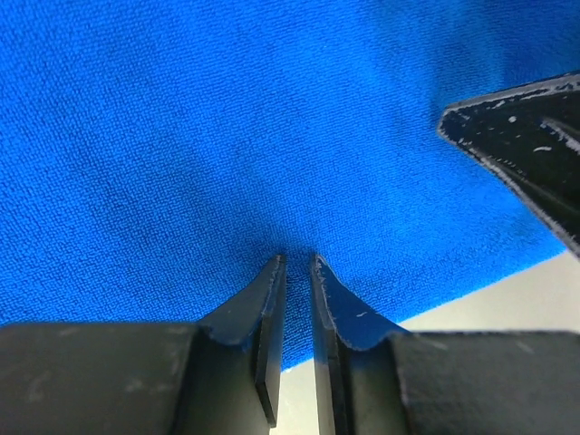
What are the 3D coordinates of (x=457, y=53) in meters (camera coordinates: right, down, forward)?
(0.065, -0.066, 0.139)

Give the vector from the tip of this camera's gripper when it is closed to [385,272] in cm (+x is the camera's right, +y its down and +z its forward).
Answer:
(3.9, 0.5, 0.8)

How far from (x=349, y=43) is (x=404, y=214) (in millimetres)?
72

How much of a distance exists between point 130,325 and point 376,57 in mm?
127

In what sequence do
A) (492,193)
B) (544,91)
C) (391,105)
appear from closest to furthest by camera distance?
(544,91) < (391,105) < (492,193)

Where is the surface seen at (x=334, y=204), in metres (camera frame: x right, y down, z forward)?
(0.016, -0.005, 0.141)

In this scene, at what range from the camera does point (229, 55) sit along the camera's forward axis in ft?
0.377

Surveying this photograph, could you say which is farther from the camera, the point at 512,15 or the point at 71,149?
the point at 512,15

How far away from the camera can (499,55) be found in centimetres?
14.5

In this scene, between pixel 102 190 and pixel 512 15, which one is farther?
pixel 512 15

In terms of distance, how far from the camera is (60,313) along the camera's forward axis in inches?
4.74

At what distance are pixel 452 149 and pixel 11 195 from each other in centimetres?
16.1

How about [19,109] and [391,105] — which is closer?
[19,109]

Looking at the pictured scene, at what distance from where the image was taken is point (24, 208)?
0.358 ft

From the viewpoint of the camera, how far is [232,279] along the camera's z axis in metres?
0.137

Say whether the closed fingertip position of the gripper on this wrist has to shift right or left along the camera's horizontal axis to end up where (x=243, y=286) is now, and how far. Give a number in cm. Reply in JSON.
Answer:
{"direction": "left", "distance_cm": 2.1}

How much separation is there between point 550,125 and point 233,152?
100 mm

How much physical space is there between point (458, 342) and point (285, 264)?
10.7cm

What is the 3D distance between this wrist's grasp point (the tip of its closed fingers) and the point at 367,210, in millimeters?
37

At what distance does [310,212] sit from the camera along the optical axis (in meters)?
0.139

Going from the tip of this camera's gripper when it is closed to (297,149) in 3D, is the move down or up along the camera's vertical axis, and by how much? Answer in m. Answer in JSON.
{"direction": "up", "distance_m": 0.044}

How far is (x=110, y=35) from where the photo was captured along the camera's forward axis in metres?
0.104

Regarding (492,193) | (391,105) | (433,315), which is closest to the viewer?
(391,105)

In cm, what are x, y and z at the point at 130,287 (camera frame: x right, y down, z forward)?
(-5.9, 2.5, 12.5)

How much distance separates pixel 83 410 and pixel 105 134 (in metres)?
0.100

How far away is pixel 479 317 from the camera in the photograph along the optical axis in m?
0.203

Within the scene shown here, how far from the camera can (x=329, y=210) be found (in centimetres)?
14.1
